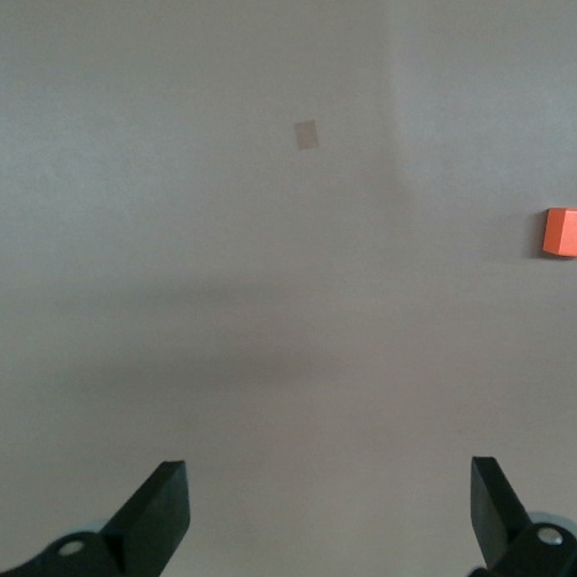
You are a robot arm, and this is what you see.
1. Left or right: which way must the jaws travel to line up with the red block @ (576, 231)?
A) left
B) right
B
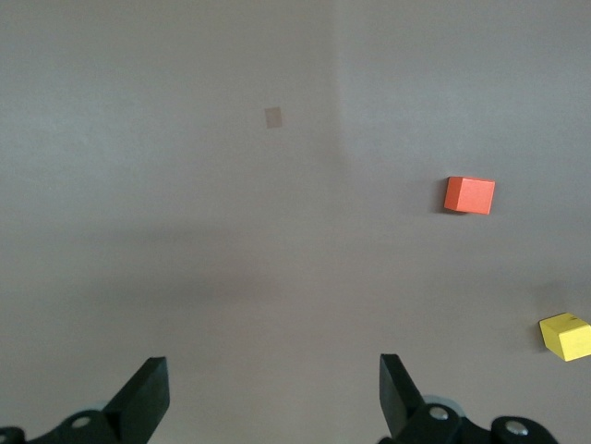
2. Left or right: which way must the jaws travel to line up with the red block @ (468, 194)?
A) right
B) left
A
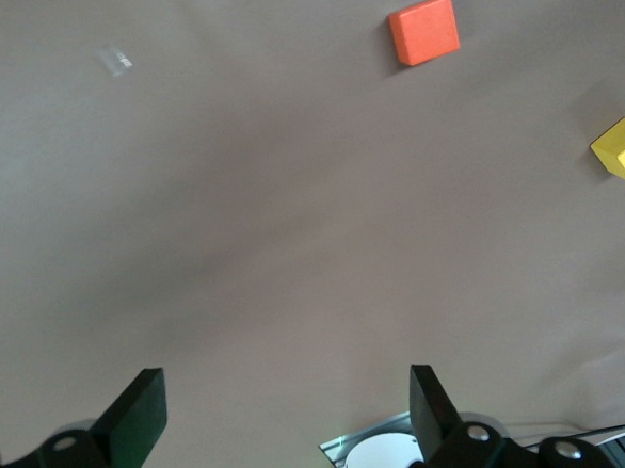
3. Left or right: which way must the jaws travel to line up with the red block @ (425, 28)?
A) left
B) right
B
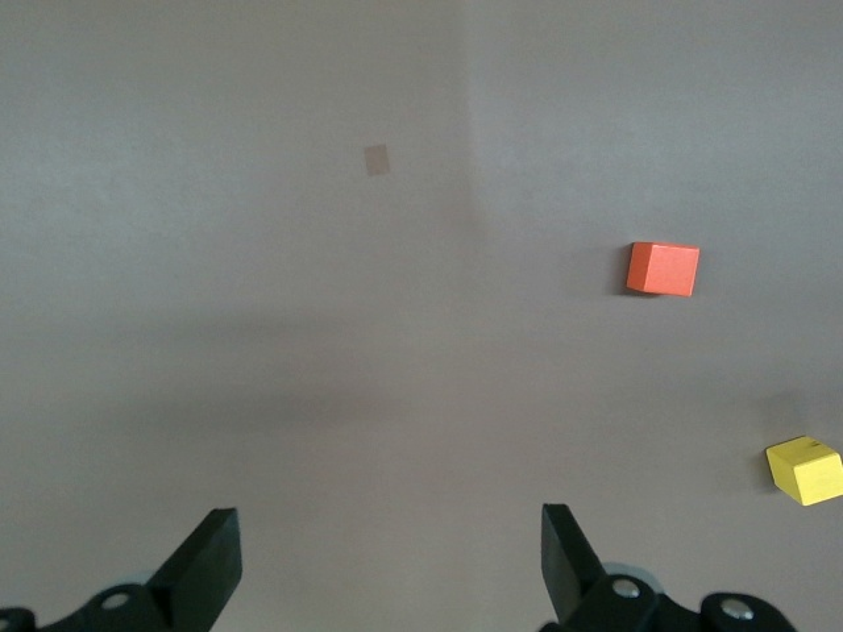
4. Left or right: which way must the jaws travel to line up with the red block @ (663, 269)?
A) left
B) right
B
